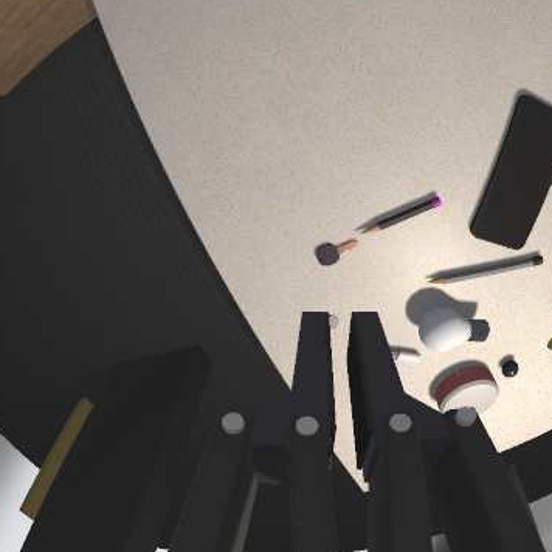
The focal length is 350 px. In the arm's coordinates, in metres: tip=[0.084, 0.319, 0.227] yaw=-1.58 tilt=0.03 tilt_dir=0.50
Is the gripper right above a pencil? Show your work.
Pencil: at (403, 216)
Spot straight below the gripper: (323, 169)
Error right in the picture ≈ 0.076 m
Error up in the picture ≈ -0.039 m
Picture right, in the arm's axes = (cos(yaw), sin(yaw)) = (cos(-1.58), sin(-1.58)) = (-0.009, -1.000)
Picture up, in the arm's axes = (-sin(yaw), cos(yaw)) = (1.000, -0.009)
Move = error right × picture right + error up × picture up = 0.076 × (-0.009, -1.000) + (-0.039) × (1.000, -0.009) = (-0.040, -0.076) m
Goal = tip + move = (0.084, 0.319) + (-0.040, -0.076) = (0.044, 0.243) m
Distance to move = √((-0.040)² + (-0.076)²) = 0.086 m
Lined up (within 0.02 m)? 0.086 ≥ 0.02, so no
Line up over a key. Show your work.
Key: at (332, 253)
Spot straight below the gripper: (323, 169)
Error right in the picture ≈ 0.012 m
Error up in the picture ≈ -0.082 m
Picture right, in the arm's axes = (cos(yaw), sin(yaw)) = (cos(-1.58), sin(-1.58)) = (-0.009, -1.000)
Picture up, in the arm's axes = (-sin(yaw), cos(yaw)) = (1.000, -0.009)
Move = error right × picture right + error up × picture up = 0.012 × (-0.009, -1.000) + (-0.082) × (1.000, -0.009) = (-0.082, -0.011) m
Goal = tip + move = (0.084, 0.319) + (-0.082, -0.011) = (0.002, 0.308) m
Distance to move = √((-0.082)² + (-0.011)²) = 0.083 m
Lined up before the move (within 0.02 m)? 0.083 ≥ 0.02, so no
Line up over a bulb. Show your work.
Bulb: at (450, 329)
Spot straight below the gripper: (323, 169)
Error right in the picture ≈ 0.133 m
Error up in the picture ≈ -0.146 m
Picture right, in the arm's axes = (cos(yaw), sin(yaw)) = (cos(-1.58), sin(-1.58)) = (-0.009, -1.000)
Picture up, in the arm's axes = (-sin(yaw), cos(yaw)) = (1.000, -0.009)
Move = error right × picture right + error up × picture up = 0.133 × (-0.009, -1.000) + (-0.146) × (1.000, -0.009) = (-0.147, -0.132) m
Goal = tip + move = (0.084, 0.319) + (-0.147, -0.132) = (-0.063, 0.187) m
Distance to move = √((-0.147)² + (-0.132)²) = 0.198 m
Lined up before the move (within 0.02 m)? 0.198 ≥ 0.02, so no
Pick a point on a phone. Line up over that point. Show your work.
Phone: at (521, 174)
Spot straight below the gripper: (323, 169)
Error right in the picture ≈ 0.195 m
Error up in the picture ≈ 0.008 m
Picture right, in the arm's axes = (cos(yaw), sin(yaw)) = (cos(-1.58), sin(-1.58)) = (-0.009, -1.000)
Picture up, in the arm's axes = (-sin(yaw), cos(yaw)) = (1.000, -0.009)
Move = error right × picture right + error up × picture up = 0.195 × (-0.009, -1.000) + 0.008 × (1.000, -0.009) = (0.006, -0.195) m
Goal = tip + move = (0.084, 0.319) + (0.006, -0.195) = (0.090, 0.124) m
Distance to move = √(0.006² + (-0.195)²) = 0.195 m
Lined up before the move (within 0.02 m)? 0.195 ≥ 0.02, so no
